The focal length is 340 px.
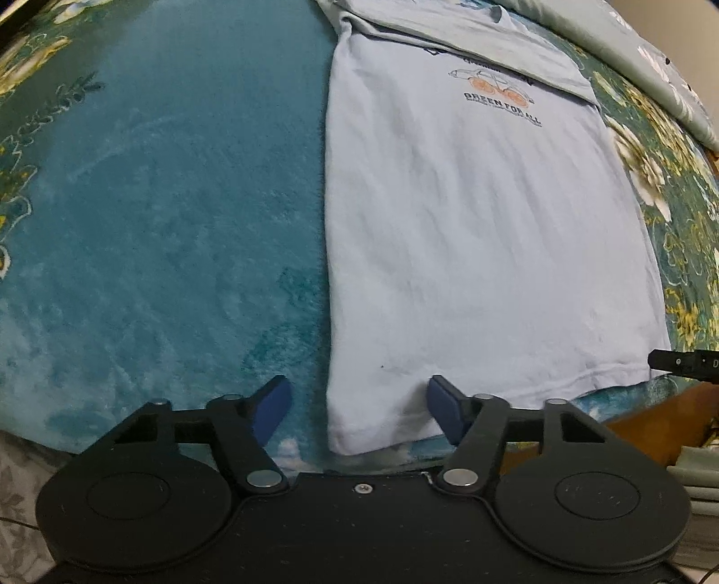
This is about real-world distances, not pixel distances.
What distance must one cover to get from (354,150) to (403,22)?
0.19 metres

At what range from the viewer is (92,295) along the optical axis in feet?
0.46

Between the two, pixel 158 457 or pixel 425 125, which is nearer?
pixel 158 457

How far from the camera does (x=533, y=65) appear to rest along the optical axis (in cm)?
28.8

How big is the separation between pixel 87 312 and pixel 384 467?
0.590 ft

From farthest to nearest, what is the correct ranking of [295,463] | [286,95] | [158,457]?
1. [286,95]
2. [295,463]
3. [158,457]

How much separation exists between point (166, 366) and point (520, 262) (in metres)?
0.21

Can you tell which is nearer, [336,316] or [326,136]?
[336,316]

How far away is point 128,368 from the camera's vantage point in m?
0.14

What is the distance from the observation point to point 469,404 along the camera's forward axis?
0.10 meters

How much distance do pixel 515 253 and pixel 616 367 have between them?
0.13 metres

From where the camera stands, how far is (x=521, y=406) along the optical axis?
174 mm

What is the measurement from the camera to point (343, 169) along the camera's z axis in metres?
0.19

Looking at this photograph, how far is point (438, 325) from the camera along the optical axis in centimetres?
17.5

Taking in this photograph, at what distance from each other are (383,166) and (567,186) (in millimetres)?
170

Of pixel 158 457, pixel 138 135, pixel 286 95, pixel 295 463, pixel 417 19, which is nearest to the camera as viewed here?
pixel 158 457

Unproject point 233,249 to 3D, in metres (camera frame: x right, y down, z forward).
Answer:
(-0.070, -0.026, 0.166)

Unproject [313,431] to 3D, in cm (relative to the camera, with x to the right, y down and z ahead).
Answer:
(-2.5, 6.4, 15.2)

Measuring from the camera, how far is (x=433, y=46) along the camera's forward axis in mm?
257

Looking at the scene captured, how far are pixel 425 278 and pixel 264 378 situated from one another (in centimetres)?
9.9

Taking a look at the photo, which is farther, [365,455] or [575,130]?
[575,130]

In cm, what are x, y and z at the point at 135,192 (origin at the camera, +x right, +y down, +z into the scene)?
(-13.9, -6.5, 16.0)

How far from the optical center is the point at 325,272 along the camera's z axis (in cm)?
17.5
